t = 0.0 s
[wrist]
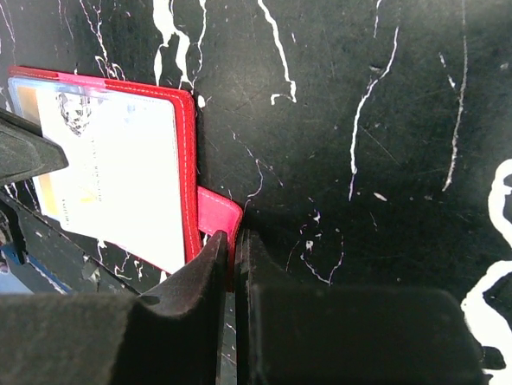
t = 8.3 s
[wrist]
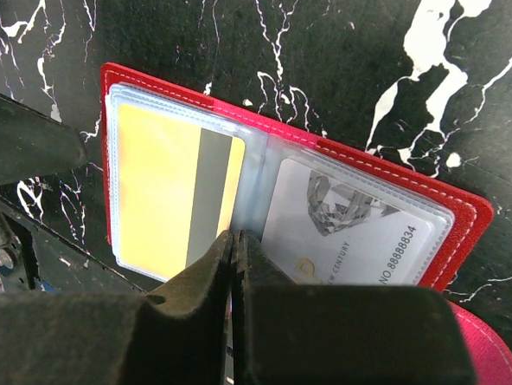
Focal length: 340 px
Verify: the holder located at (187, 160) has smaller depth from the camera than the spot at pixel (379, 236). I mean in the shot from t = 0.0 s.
no
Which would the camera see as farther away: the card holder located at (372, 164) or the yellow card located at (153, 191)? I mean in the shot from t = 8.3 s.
I think the yellow card.
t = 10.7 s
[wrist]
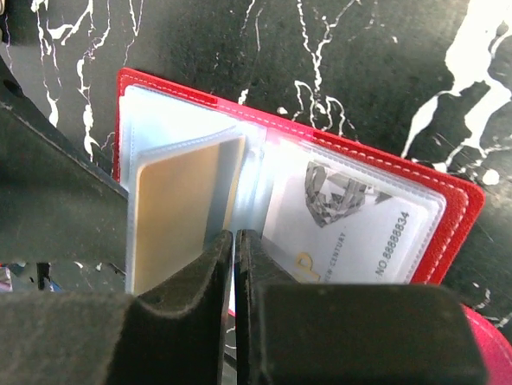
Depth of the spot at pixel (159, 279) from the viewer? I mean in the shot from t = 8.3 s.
Approximately 7.0 inches.
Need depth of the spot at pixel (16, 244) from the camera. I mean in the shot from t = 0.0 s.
13.4 inches or so.
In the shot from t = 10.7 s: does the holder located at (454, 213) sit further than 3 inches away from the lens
yes
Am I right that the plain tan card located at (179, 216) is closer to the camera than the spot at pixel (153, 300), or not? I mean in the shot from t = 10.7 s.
no
